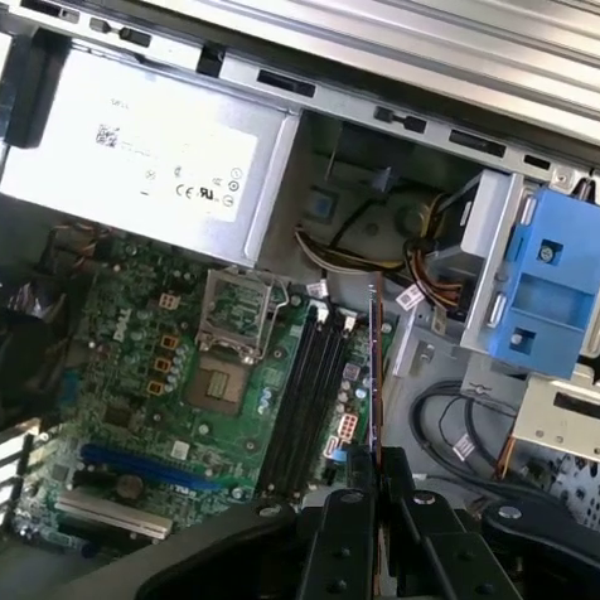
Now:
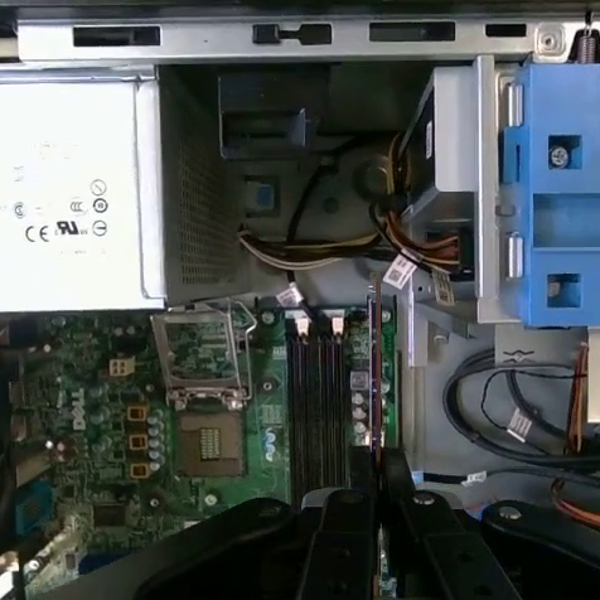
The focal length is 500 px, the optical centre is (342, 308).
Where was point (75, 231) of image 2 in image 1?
[210, 197]
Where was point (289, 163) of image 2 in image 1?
[350, 186]
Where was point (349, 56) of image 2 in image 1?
[432, 145]
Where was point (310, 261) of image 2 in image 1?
[343, 267]
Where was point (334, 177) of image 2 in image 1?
[381, 208]
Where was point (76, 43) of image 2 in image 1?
[258, 79]
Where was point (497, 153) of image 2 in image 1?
[507, 238]
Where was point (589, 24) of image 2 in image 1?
[590, 176]
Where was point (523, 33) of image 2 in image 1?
[547, 168]
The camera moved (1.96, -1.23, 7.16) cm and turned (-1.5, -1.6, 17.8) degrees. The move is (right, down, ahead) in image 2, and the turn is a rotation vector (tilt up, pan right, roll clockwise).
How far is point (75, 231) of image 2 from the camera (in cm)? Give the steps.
Same point in image 1: (210, 197)
Lens distortion: small
Corrected for the turn = (210, 197) rotated by (1.5, 1.6, -17.8) degrees = (195, 228)
Disparity in x = 195 - 75 = 120 px
Pixels from centre = 195 - 342 = -147 px
Depth = (focal length * move right - pixels from centre * move ahead) / disparity = (500 * 1.96 - (-147) * 7.16) / 120 = (980 - (-1052.52)) / 120 = 2032.52 / 120 = 16.9 cm
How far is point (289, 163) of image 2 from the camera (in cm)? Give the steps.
Same point in image 1: (350, 186)
Lens distortion: small
Corrected for the turn = (350, 186) rotated by (1.5, 1.6, -17.8) degrees = (324, 174)
Disparity in x = 324 - 289 = 35 px
Pixels from centre = 324 - 342 = -18 px
Depth = (focal length * move right - pixels from centre * move ahead) / disparity = (500 * 1.96 - (-18) * 7.16) / 35 = (980 - (-128.88)) / 35 = 1108.88 / 35 = 31.7 cm
